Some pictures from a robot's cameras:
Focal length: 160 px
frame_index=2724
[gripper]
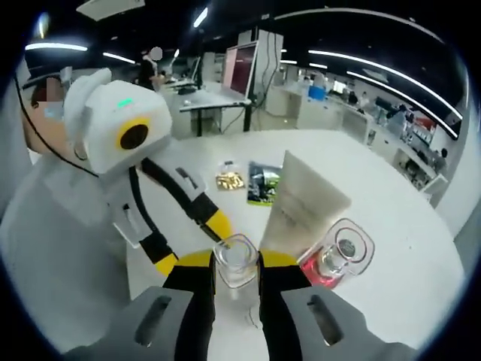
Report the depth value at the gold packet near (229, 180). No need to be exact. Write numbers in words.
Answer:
thirty-eight centimetres
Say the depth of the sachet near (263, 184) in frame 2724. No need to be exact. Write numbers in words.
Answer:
thirty-eight centimetres
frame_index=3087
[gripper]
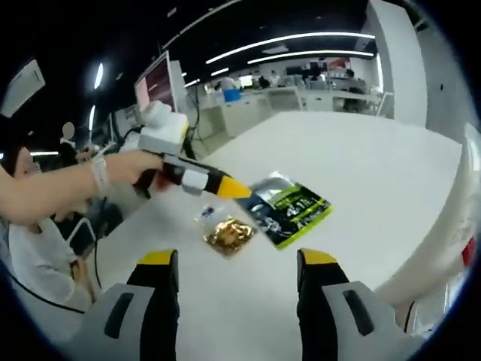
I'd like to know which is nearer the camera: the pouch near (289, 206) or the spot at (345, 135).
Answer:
the pouch near (289, 206)
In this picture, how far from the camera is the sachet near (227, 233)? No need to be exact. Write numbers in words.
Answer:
twenty-four centimetres
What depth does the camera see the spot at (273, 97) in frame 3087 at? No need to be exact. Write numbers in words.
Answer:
one hundred seventy-seven centimetres
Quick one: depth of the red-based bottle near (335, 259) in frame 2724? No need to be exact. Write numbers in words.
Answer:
eight centimetres
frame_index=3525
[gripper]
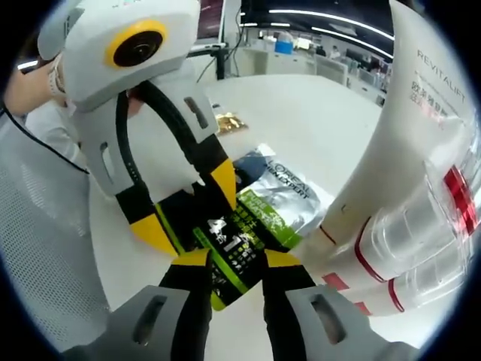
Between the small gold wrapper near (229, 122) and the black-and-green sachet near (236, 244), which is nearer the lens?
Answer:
the black-and-green sachet
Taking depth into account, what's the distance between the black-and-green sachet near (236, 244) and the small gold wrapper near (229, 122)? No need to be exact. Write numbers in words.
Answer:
twenty centimetres
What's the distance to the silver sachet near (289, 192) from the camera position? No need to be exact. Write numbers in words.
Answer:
sixteen centimetres
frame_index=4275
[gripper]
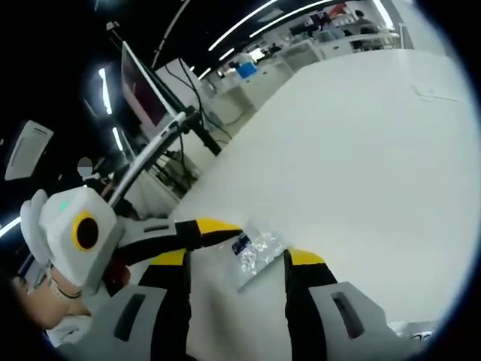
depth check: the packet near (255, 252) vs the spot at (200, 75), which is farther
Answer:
the spot at (200, 75)
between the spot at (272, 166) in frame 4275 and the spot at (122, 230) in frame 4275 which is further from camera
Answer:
the spot at (272, 166) in frame 4275
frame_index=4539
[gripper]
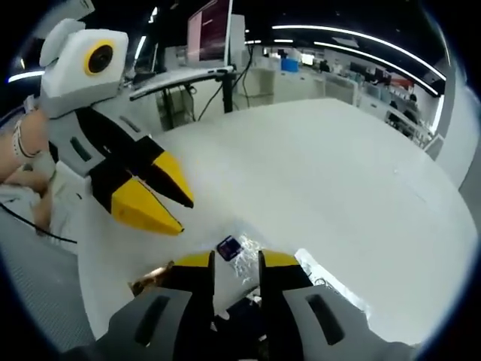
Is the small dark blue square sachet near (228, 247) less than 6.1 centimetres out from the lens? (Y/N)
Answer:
N
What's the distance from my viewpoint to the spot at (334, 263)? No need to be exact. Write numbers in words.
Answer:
thirteen centimetres
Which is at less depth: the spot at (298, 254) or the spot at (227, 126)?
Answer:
the spot at (298, 254)
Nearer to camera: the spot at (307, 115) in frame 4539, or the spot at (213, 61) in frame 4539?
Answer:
the spot at (213, 61) in frame 4539
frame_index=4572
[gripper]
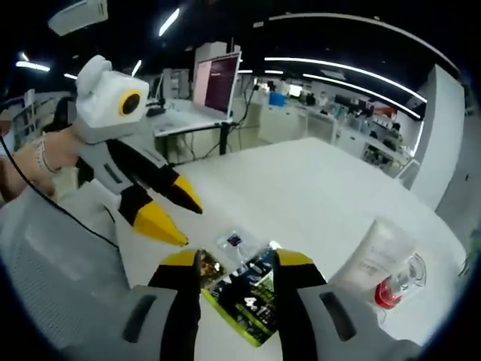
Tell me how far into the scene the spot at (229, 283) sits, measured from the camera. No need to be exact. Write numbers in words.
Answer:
twenty-one centimetres
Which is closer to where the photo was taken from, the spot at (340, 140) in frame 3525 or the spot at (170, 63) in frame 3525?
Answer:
the spot at (170, 63) in frame 3525
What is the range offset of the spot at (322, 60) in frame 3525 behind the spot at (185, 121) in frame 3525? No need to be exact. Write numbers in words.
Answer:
one hundred fourteen centimetres
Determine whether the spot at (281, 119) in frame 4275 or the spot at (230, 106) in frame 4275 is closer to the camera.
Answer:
the spot at (281, 119) in frame 4275
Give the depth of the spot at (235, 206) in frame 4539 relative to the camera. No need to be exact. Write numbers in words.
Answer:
nineteen centimetres
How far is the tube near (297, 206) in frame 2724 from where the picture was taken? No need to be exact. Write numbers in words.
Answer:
eleven centimetres
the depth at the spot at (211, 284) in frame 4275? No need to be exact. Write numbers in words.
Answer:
fourteen centimetres
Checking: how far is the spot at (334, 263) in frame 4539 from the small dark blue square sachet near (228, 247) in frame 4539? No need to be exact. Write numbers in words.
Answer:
eleven centimetres
